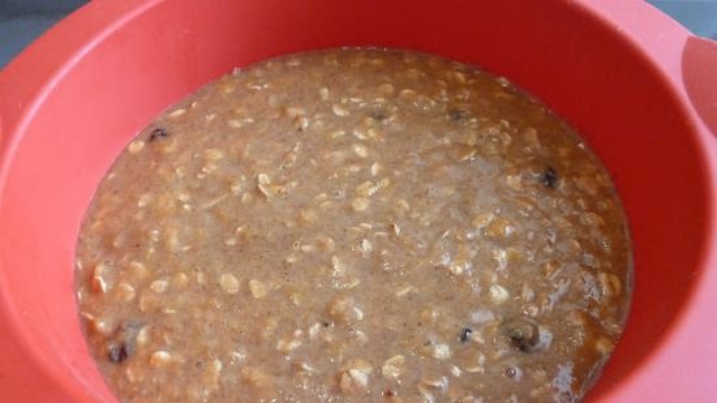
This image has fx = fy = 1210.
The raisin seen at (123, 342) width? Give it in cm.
~0.7 cm
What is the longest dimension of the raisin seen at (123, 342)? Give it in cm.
~1.4 cm
